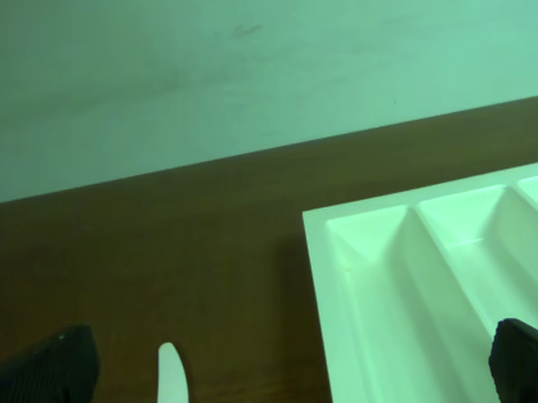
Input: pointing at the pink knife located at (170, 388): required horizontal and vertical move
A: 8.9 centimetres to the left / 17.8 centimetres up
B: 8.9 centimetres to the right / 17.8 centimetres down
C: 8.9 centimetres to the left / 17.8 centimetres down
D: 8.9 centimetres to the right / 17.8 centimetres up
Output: C
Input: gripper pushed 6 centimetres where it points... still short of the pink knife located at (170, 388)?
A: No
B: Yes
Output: B
